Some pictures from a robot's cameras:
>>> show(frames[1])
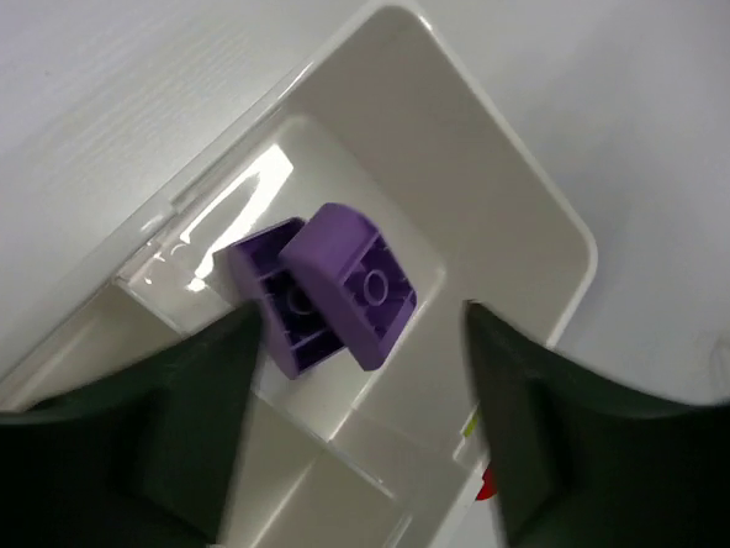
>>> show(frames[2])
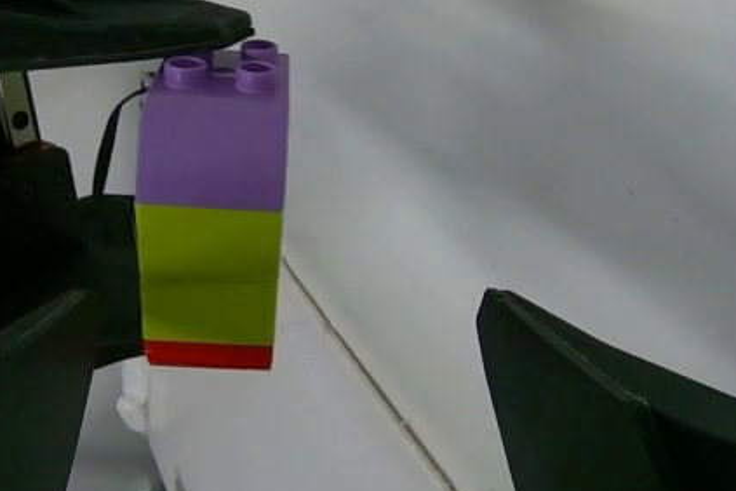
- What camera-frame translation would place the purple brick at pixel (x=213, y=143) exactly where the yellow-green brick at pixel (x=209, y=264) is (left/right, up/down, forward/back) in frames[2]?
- 0.2 centimetres to the left / 2.6 centimetres down / 0.9 centimetres forward
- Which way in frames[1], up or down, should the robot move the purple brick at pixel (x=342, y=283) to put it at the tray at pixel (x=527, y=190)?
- up
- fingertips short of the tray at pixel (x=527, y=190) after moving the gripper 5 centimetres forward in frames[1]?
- yes
